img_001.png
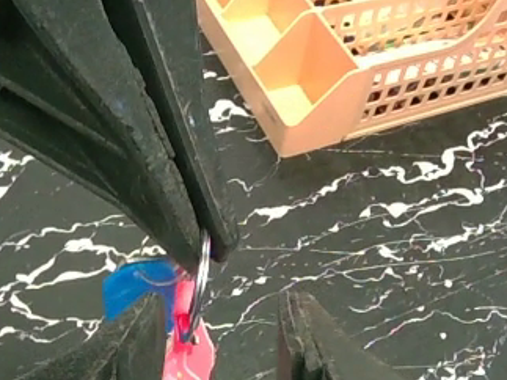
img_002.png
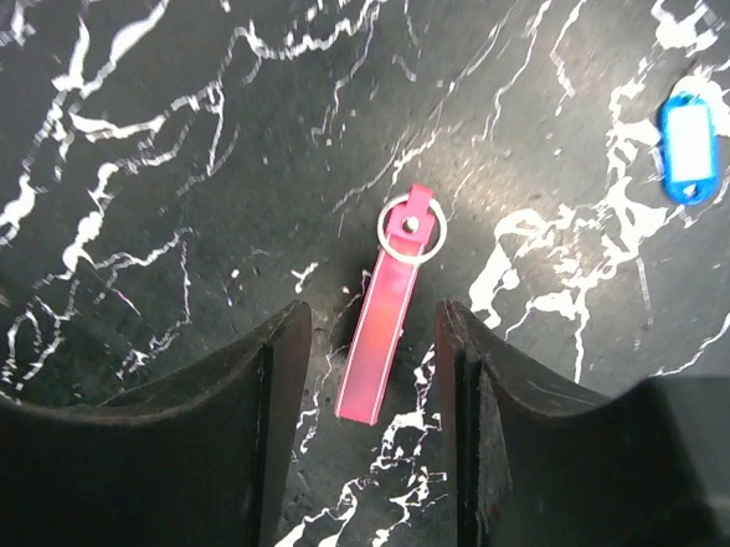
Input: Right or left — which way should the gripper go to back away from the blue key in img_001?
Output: right
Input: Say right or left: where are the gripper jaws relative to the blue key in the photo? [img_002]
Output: left
